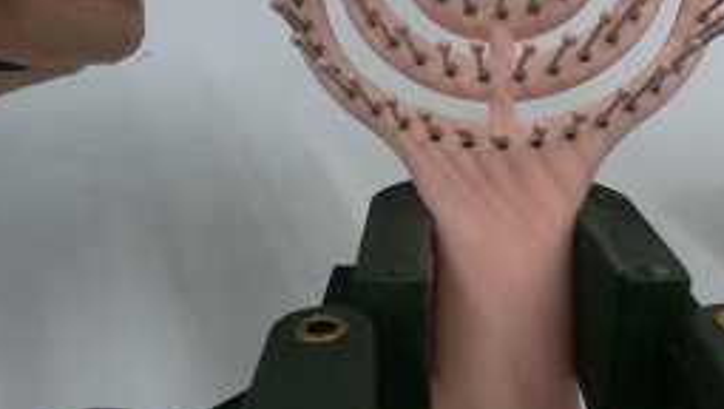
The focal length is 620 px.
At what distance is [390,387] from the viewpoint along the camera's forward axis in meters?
0.07

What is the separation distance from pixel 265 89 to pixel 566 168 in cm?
23.1

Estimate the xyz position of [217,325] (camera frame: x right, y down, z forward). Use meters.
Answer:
(-0.044, 0.038, 0.197)

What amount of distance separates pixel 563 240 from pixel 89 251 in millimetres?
182

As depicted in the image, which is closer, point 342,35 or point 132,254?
point 132,254

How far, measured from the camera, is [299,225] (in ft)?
0.75

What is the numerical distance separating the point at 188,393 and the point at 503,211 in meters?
0.13

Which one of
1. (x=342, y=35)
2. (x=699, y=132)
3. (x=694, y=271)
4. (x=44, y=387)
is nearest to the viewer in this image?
(x=44, y=387)

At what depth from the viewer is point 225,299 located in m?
0.20

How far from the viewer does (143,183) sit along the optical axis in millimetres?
248

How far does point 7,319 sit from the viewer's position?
20.1 cm

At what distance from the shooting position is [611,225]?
0.264 ft

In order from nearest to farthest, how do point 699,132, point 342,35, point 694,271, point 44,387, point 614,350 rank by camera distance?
point 614,350
point 44,387
point 694,271
point 699,132
point 342,35

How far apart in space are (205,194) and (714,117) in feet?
0.77

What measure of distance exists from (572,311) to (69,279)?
0.581ft

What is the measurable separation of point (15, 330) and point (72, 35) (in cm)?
9.8

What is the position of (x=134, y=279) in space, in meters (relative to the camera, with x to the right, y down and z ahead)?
(-0.073, 0.025, 0.212)

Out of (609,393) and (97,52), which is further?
(97,52)

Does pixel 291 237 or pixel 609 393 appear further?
pixel 291 237

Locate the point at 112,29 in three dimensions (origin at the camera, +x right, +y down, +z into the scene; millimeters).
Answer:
(-57, -40, 155)

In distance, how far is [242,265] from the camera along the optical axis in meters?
0.22

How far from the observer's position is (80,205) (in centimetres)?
23.9

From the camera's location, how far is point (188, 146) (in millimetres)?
265
